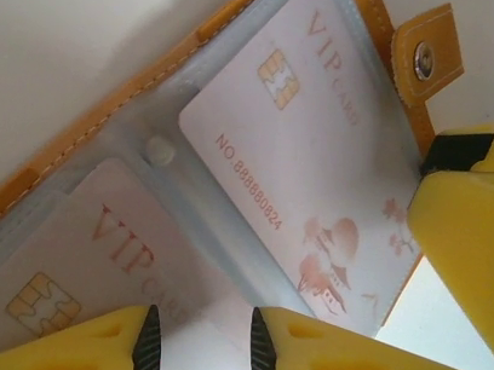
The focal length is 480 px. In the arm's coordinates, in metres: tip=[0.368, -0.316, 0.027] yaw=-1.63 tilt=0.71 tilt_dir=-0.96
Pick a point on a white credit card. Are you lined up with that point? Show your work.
White credit card: pixel (299, 126)
Spot straight below the gripper: (187, 317)
Error right in the picture ≈ 0.031 m
Error up in the picture ≈ 0.040 m
Picture right, in the arm's axes = (cos(yaw), sin(yaw)) = (cos(-1.63), sin(-1.63)) = (-0.059, -0.998)
Picture up, in the arm's axes = (-sin(yaw), cos(yaw)) = (0.998, -0.059)
Move = error right · picture right + error up · picture up = 0.031 · (-0.059, -0.998) + 0.040 · (0.998, -0.059) = (0.038, -0.033) m
Target = tip + move = (0.368, -0.316) + (0.038, -0.033) = (0.406, -0.349) m
Length of the move = √(0.038² + (-0.033)²) = 0.050 m
Lined up (within 0.02 m)? 0.050 ≥ 0.02, so no
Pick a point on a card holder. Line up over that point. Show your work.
Card holder: pixel (132, 127)
Spot straight below the gripper: (187, 317)
Error right in the picture ≈ -0.012 m
Error up in the picture ≈ 0.039 m
Picture right, in the arm's axes = (cos(yaw), sin(yaw)) = (cos(-1.63), sin(-1.63)) = (-0.059, -0.998)
Picture up, in the arm's axes = (-sin(yaw), cos(yaw)) = (0.998, -0.059)
Move = error right · picture right + error up · picture up = -0.012 · (-0.059, -0.998) + 0.039 · (0.998, -0.059) = (0.040, 0.010) m
Target = tip + move = (0.368, -0.316) + (0.040, 0.010) = (0.408, -0.306) m
Length of the move = √(0.040² + 0.010²) = 0.041 m
Lined up already (within 0.02 m)? 0.041 ≥ 0.02, so no
